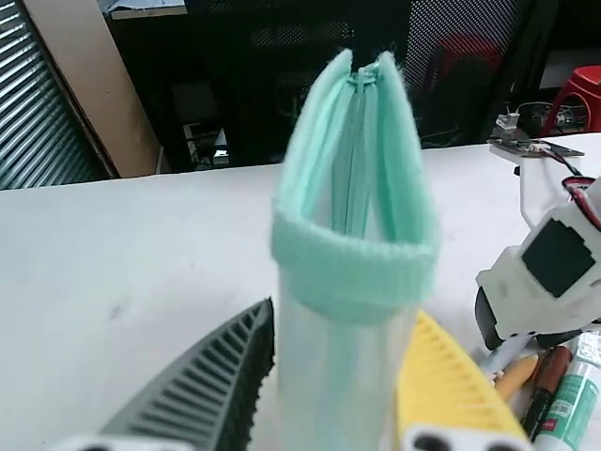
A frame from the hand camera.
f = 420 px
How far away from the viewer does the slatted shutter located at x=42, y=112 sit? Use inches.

32.6

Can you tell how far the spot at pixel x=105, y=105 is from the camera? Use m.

1.010

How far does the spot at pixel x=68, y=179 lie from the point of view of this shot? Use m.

0.885

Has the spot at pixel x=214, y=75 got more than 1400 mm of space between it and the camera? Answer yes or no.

No.

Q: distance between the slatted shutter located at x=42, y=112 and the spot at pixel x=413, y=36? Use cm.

71.0

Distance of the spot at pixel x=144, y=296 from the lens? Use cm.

34.8

